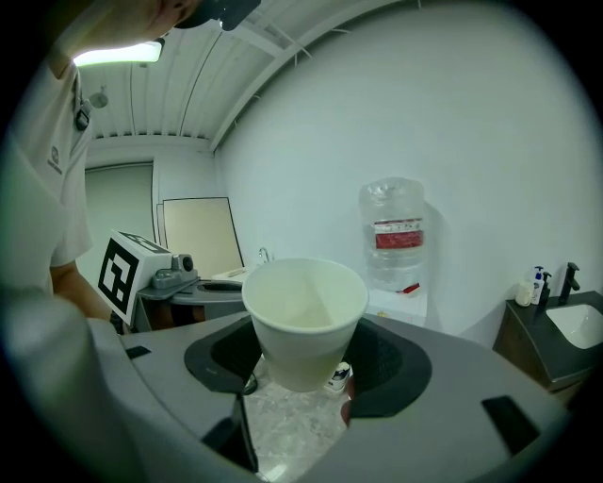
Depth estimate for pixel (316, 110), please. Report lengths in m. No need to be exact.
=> 0.82
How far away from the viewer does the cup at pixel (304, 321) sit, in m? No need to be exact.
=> 0.09
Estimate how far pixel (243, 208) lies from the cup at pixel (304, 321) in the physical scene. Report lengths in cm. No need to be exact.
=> 178
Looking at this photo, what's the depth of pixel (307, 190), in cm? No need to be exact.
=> 99
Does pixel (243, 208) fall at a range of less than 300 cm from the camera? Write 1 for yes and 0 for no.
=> 1
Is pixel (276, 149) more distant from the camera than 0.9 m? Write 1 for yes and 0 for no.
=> 1
